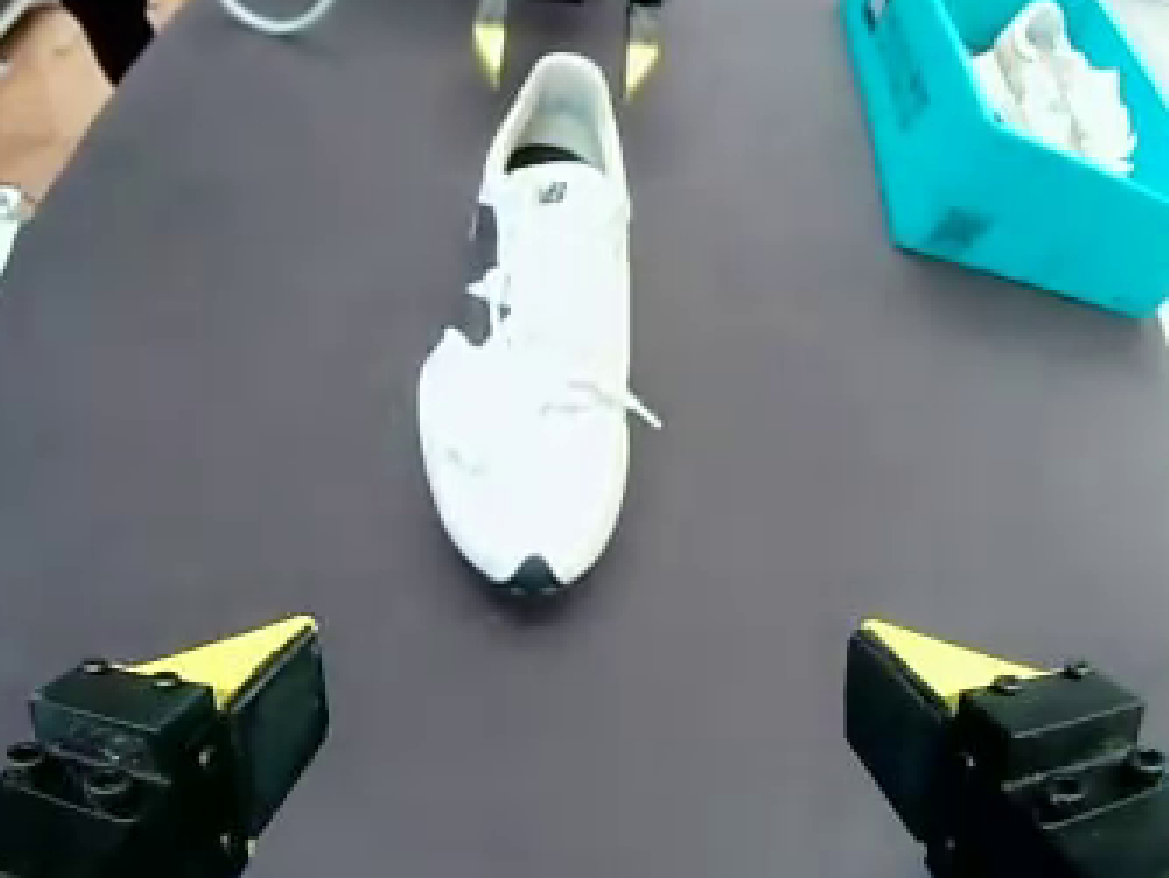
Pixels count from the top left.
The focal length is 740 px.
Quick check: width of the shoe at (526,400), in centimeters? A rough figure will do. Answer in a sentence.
The shoe at (526,400) is roughly 10cm across.

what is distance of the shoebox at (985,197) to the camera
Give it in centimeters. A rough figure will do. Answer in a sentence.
The z-distance from the camera to the shoebox at (985,197) is 47cm.

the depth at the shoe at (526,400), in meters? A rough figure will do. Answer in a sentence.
The shoe at (526,400) sits 0.34m from the camera.

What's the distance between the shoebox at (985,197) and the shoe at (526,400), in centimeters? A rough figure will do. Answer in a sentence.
The shoebox at (985,197) and the shoe at (526,400) sit about 37cm from each other.

